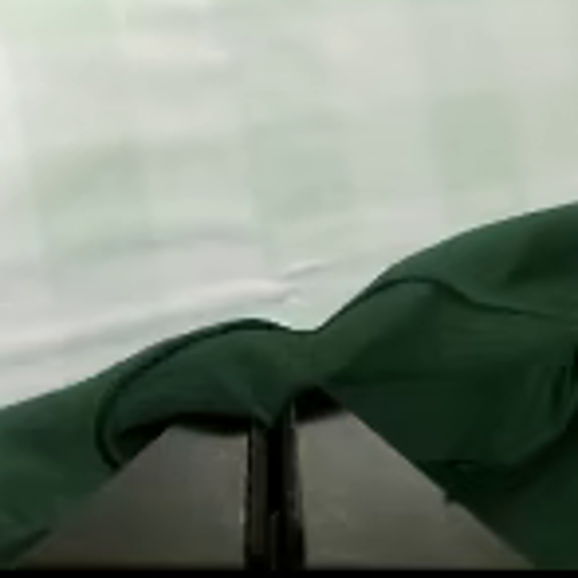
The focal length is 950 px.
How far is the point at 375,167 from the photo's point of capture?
1.180ft

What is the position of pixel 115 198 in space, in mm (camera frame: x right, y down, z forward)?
(-60, -31, 326)

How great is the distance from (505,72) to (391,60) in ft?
0.167

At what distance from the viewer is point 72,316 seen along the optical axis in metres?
0.318

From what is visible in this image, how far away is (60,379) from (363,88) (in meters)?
0.156

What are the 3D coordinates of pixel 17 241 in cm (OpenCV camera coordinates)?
(-9.0, -1.6, 31.4)

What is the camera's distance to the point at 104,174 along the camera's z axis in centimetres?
32.5

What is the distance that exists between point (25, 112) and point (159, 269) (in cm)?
7.0

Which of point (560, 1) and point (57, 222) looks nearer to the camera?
point (57, 222)

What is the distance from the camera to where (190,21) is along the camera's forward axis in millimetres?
338

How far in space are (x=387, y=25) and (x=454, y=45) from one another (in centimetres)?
3.0

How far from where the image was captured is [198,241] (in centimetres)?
33.4

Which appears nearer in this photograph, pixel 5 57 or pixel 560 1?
pixel 5 57

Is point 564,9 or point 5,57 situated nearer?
point 5,57

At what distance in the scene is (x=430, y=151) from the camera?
368 mm

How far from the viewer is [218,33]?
342 millimetres

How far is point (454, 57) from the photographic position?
37.4cm

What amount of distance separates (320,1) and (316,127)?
0.049 m

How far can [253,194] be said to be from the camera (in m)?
0.342

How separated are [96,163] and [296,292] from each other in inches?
3.36

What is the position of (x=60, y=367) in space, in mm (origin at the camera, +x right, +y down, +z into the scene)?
(-76, 26, 316)
